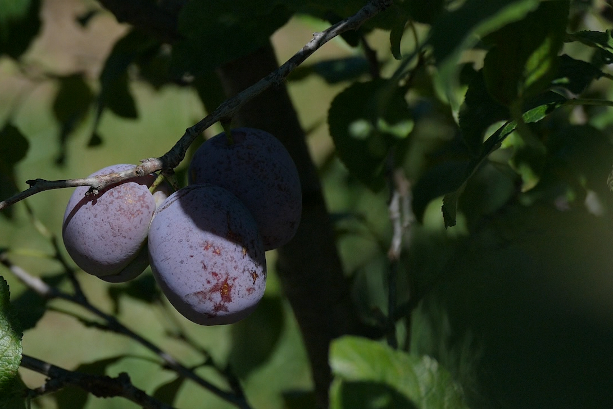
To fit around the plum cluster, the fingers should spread 8 centimetres.
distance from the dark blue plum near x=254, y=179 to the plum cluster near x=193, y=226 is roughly 3 centimetres
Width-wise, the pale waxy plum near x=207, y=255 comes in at 4 centimetres.
